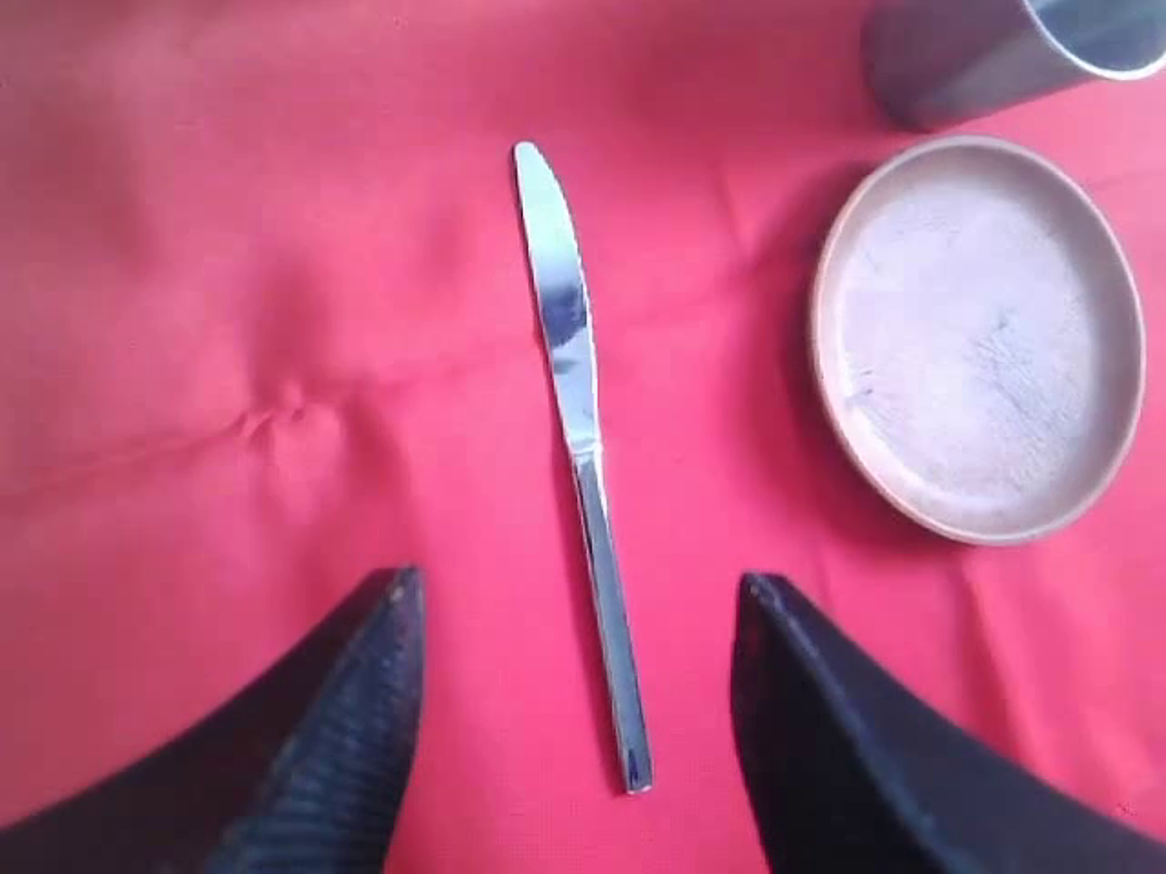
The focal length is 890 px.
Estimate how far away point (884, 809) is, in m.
0.069
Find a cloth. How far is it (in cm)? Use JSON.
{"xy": [221, 274], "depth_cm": 25.9}
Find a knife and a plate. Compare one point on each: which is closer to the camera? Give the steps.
Knife: pixel (580, 419), depth ≈ 29.0 cm
Plate: pixel (975, 335), depth ≈ 34.0 cm
Comparison: 29.0 < 34.0
Closer: knife
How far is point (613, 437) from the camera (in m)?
0.294
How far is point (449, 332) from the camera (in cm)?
27.9
